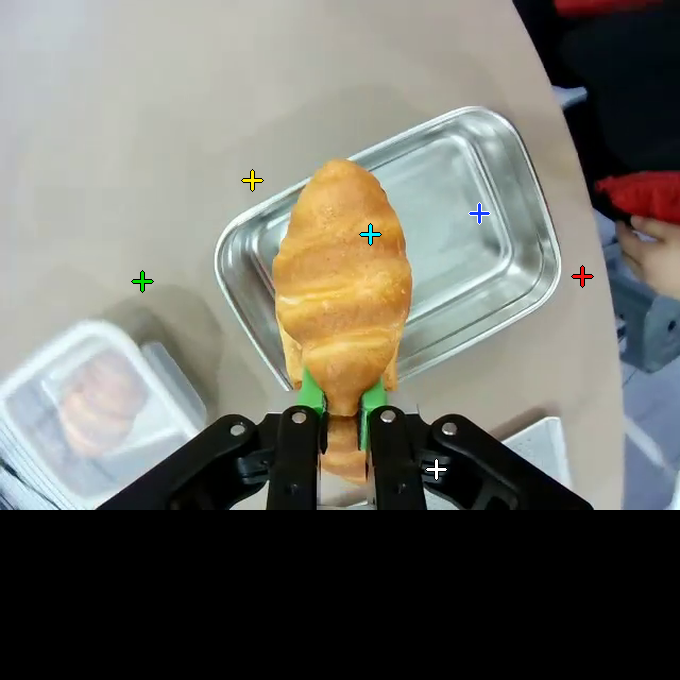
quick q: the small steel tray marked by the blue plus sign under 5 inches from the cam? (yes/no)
no
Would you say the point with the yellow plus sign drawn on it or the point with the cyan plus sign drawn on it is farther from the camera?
the point with the yellow plus sign drawn on it
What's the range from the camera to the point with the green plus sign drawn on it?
10.1 inches
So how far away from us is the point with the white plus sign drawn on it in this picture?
3.6 inches
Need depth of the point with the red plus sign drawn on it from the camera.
10.5 inches
